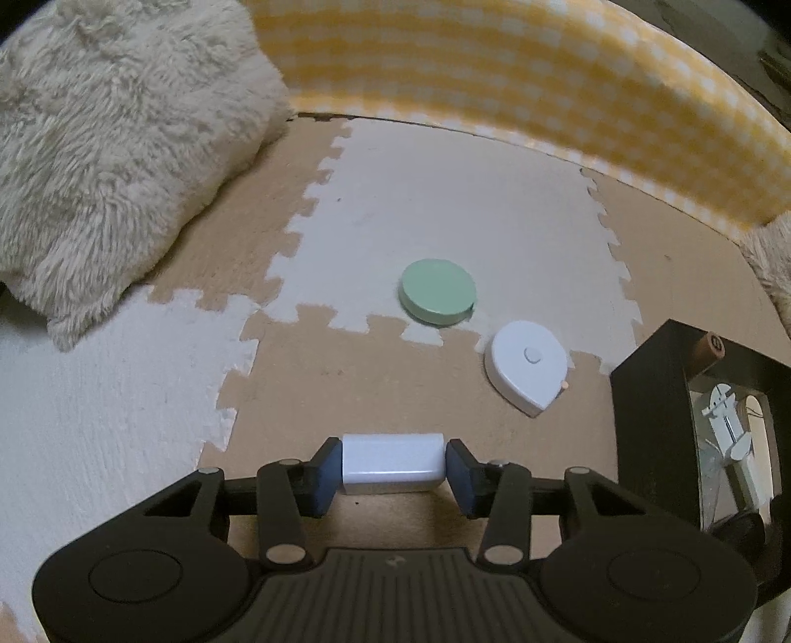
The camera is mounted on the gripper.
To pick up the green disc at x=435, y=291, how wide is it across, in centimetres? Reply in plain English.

The real-world width of the green disc at x=435, y=291 is close to 4.9 cm.

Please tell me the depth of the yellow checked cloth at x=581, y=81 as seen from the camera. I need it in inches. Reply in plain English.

The camera sees the yellow checked cloth at x=581, y=81 at a depth of 10.4 in.

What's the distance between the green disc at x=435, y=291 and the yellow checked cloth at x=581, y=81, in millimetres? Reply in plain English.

In the real scene, the green disc at x=435, y=291 and the yellow checked cloth at x=581, y=81 are separated by 302 mm, point to point.

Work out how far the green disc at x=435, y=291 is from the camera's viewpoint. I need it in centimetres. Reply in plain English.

The distance between the lens and the green disc at x=435, y=291 is 23.3 cm.

